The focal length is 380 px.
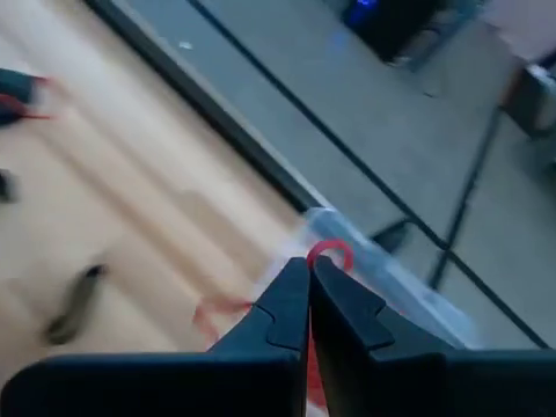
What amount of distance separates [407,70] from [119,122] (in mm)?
2752

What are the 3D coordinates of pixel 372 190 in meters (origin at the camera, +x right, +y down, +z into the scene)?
(0.469, -0.089, 1.873)

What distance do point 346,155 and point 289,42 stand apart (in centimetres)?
77.6

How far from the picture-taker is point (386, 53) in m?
2.58

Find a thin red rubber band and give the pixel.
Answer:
(330, 251)

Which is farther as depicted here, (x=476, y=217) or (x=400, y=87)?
(x=400, y=87)

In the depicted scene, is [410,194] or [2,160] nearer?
[2,160]

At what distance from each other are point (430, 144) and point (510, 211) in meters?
0.72

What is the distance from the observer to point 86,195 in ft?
0.99

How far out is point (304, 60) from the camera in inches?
83.61

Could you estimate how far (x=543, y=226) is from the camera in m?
2.60

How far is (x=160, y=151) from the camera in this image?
1.162ft

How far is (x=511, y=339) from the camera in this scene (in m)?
1.85

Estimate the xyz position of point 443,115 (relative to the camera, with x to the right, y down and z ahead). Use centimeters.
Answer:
(116.5, -65.8, 264.7)

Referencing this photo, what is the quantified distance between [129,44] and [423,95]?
102.58 inches

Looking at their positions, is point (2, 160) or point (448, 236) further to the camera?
point (448, 236)

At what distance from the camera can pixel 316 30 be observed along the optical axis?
7.704 feet

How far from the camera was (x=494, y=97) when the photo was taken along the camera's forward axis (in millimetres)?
3289
